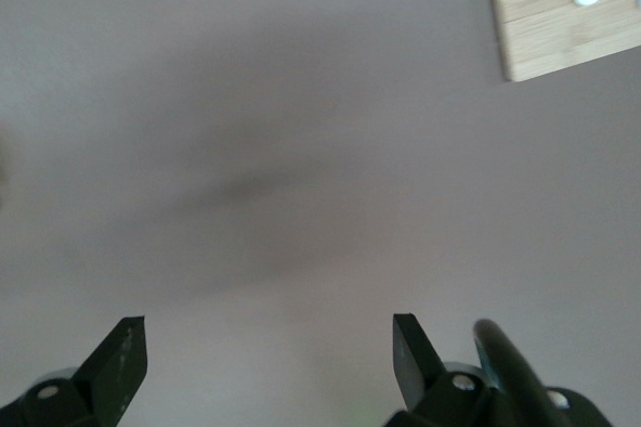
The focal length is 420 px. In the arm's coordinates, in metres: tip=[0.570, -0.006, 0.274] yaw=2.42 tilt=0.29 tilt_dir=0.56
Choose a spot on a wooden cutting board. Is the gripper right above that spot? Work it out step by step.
Wooden cutting board: pixel (550, 34)
Going straight down, the gripper lands at: (307, 121)
Offset right in the picture ≈ 0.212 m
Offset up in the picture ≈ 0.086 m
Picture right, in the arm's axes = (cos(yaw), sin(yaw)) = (cos(2.42), sin(2.42)) = (-0.751, 0.661)
Picture up, in the arm's axes = (-sin(yaw), cos(yaw)) = (-0.661, -0.751)
Move = offset right * picture right + offset up * picture up = 0.212 * (-0.751, 0.661) + 0.086 * (-0.661, -0.751) = (-0.216, 0.076) m
Goal = tip + move = (0.570, -0.006) + (-0.216, 0.076) = (0.354, 0.070) m
Length of the move = sqrt((-0.216)^2 + 0.076^2) = 0.229 m
Lined up (within 0.02 m)? 0.229 >= 0.02, so no
